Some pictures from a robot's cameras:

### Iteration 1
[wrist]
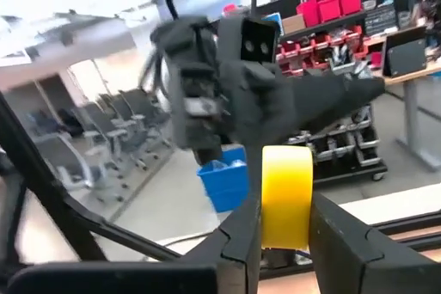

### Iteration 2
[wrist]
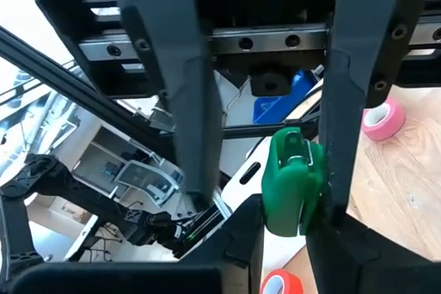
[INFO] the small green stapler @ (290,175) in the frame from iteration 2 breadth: 0.8 inches
